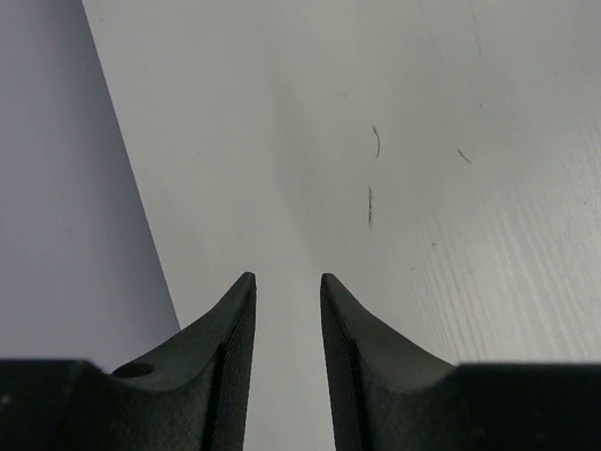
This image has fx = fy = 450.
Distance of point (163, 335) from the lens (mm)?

~423 mm

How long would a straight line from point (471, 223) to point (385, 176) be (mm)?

~59 mm

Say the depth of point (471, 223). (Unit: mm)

~268 mm

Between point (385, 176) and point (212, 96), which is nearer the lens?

point (385, 176)

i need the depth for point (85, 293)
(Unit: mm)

~368 mm

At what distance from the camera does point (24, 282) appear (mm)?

~329 mm

